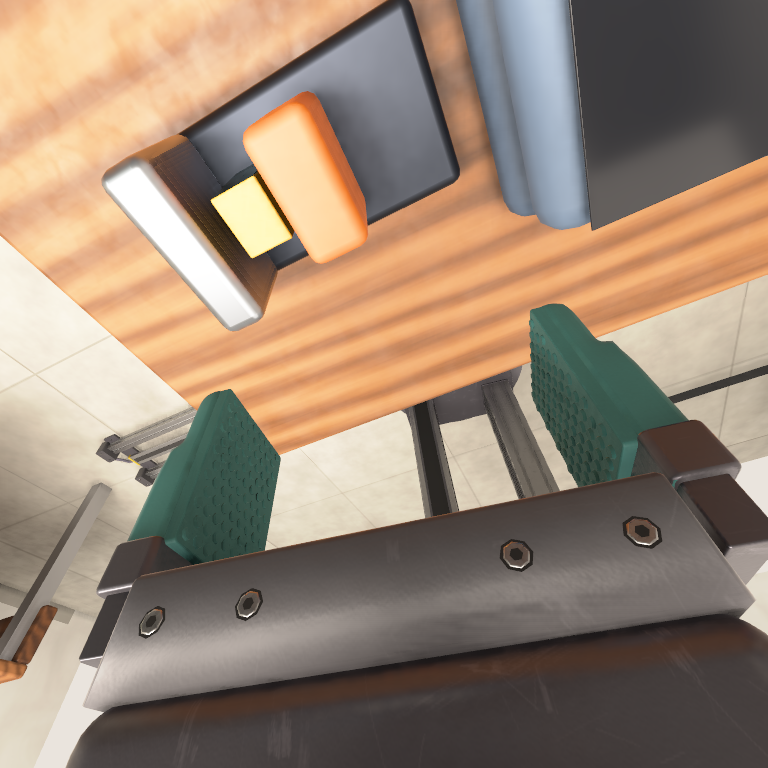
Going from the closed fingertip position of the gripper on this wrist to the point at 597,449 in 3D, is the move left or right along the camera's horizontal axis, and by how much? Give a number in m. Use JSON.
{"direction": "right", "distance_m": 0.046}

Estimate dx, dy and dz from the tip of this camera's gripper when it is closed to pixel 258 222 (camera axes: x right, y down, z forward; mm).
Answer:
(-98, -127, 166)

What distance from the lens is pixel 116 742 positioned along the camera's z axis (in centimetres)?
5.3

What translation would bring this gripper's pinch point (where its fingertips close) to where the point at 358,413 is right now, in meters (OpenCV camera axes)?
(-0.040, 0.042, 0.459)

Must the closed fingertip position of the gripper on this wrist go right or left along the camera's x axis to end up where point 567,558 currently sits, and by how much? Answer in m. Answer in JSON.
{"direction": "right", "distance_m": 0.025}

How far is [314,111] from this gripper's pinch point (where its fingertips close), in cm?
23.2

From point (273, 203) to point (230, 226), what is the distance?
38 mm

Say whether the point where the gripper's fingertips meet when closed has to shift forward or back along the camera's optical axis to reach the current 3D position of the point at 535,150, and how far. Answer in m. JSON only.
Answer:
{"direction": "forward", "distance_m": 0.158}

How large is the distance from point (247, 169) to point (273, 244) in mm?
75

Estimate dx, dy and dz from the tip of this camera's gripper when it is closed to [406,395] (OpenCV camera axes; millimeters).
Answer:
(32, 14, 441)

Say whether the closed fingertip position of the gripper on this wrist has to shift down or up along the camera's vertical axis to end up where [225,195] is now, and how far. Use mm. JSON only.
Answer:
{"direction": "up", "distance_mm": 141}

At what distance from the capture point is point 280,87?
1.011ft

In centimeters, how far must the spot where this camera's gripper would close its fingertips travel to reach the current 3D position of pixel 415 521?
6.8

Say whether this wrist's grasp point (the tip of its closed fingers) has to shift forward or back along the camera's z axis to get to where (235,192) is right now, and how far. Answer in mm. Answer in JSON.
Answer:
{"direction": "forward", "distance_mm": 151}

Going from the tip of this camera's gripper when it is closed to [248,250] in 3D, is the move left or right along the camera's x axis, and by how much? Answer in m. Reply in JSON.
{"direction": "left", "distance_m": 0.110}

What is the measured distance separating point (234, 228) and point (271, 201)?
3.6 cm

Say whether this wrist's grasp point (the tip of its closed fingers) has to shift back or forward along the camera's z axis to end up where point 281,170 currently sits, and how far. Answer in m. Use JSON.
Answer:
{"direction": "forward", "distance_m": 0.126}

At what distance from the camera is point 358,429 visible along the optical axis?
1690mm

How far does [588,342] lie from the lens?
95 mm

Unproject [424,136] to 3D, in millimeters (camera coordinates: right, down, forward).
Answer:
(35, -214, 336)
